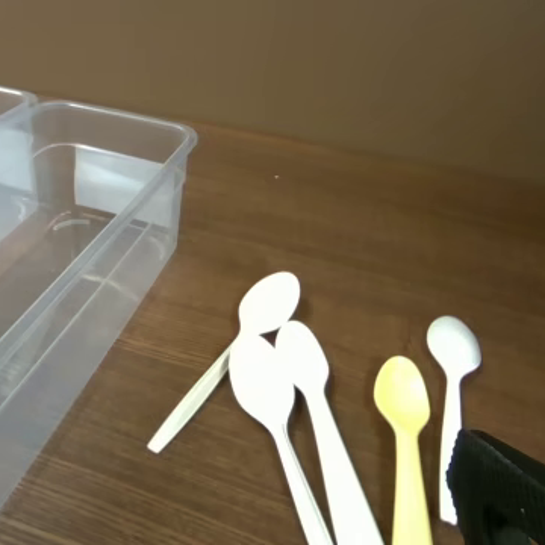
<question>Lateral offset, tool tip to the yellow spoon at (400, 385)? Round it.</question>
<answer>right by 11 centimetres</answer>
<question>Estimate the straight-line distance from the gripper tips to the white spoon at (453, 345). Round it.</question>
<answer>30 centimetres</answer>
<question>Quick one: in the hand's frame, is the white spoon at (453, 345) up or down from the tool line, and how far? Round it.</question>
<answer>down by 12 centimetres</answer>
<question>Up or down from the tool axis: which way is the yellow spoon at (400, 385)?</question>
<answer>down</answer>
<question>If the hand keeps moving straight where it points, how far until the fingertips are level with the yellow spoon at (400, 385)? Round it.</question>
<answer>17 centimetres</answer>
